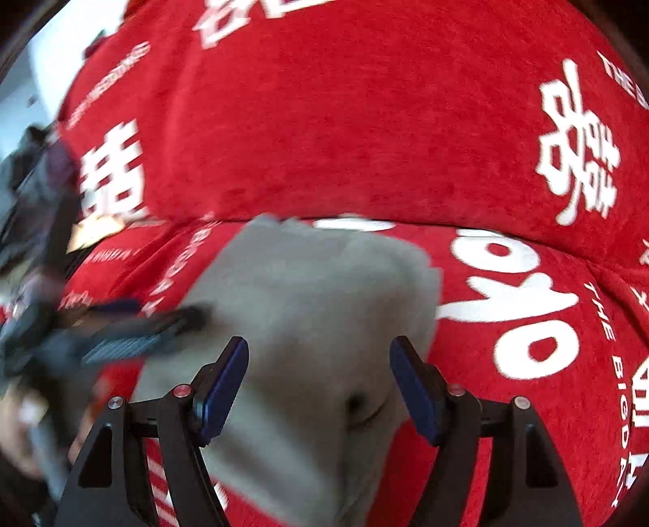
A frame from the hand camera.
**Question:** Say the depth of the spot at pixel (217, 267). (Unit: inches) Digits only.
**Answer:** 9.6

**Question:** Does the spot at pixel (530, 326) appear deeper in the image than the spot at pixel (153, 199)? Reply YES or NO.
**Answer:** NO

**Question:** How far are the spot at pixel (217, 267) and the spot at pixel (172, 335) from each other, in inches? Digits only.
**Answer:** 4.6

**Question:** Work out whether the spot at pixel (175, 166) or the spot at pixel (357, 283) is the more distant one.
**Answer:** spot at pixel (175, 166)

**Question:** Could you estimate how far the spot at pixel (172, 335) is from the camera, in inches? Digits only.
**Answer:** 5.4

